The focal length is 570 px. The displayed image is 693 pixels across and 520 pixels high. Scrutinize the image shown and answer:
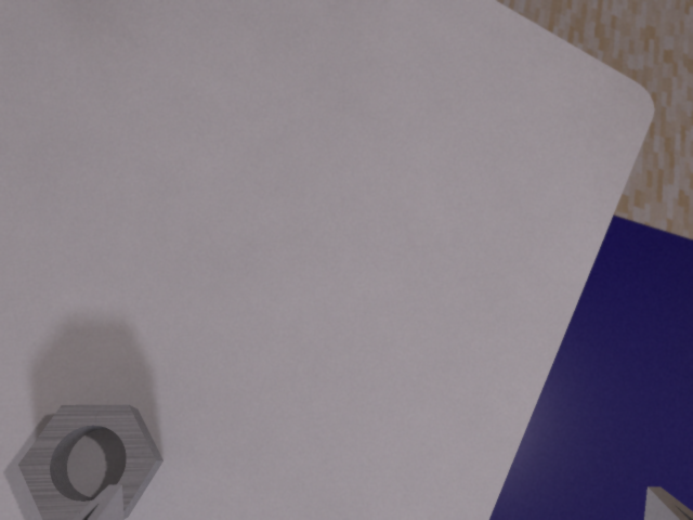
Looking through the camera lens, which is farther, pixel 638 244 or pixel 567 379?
pixel 638 244

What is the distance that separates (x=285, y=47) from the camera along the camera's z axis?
0.950ft

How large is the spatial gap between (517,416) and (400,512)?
65mm

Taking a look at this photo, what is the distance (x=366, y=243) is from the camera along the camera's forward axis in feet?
0.859

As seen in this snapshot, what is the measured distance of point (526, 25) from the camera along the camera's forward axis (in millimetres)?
322

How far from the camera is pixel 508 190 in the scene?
0.933 ft

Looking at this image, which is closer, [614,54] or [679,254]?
[679,254]

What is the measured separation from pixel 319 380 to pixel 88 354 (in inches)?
3.64

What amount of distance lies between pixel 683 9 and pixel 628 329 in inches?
63.14

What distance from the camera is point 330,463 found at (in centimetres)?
22.8

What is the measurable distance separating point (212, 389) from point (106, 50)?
6.62 inches

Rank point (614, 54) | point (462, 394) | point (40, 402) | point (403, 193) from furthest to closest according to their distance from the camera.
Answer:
point (614, 54) > point (403, 193) > point (462, 394) > point (40, 402)

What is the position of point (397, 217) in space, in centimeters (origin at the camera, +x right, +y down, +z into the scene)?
(2.4, -2.0, 26.9)

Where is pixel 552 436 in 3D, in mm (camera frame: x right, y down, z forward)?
(89, 76, 247)

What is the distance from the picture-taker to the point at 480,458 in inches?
9.40

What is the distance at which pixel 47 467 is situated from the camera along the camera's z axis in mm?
193

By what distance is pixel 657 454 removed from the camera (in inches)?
9.95
